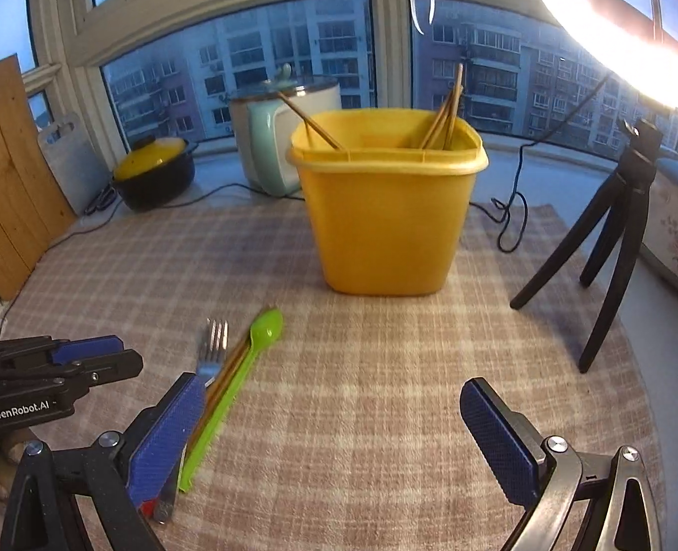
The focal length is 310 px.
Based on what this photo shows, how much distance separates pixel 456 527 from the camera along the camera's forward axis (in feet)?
0.445

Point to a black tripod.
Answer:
(613, 238)

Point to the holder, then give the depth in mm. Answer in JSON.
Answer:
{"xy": [386, 218], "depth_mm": 213}

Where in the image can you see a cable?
[508, 223]

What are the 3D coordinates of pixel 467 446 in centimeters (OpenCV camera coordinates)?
(9.0, 11.7, 17.7)

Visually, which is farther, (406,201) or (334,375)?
(334,375)

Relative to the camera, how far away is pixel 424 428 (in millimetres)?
191

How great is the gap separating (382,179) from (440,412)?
165 millimetres

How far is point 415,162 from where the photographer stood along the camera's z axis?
6.96 inches

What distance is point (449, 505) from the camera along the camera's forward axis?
0.486ft

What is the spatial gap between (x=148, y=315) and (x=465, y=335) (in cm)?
31.4

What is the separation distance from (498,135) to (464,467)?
620mm

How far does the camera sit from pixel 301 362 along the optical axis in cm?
23.8

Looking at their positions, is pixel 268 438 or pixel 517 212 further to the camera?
pixel 517 212

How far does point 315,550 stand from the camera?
0.134 meters

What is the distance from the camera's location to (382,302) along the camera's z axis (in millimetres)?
277

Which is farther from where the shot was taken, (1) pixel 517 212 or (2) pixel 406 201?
(1) pixel 517 212

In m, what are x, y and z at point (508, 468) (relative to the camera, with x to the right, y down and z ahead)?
(0.048, 0.054, 0.064)

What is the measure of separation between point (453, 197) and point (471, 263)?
0.429ft

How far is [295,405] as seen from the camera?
211mm
